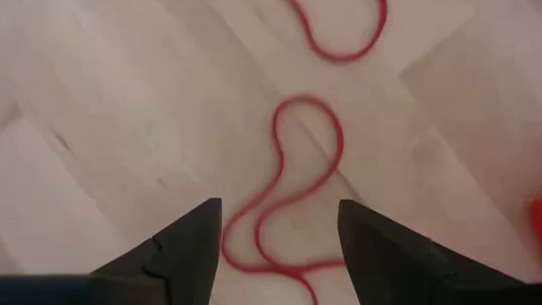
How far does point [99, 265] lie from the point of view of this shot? Around 13.5 centimetres.
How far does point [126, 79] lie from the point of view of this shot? Around 13.7 centimetres.
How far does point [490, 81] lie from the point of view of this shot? Around 14.7 centimetres.
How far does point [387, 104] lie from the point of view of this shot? Around 14.4 centimetres.
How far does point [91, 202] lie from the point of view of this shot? Around 13.5 centimetres.
